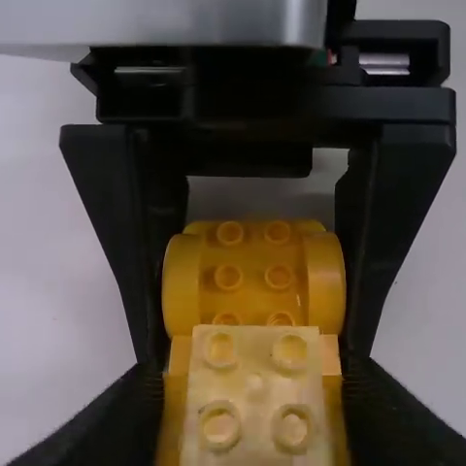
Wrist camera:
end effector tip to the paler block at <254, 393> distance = 6 millimeters
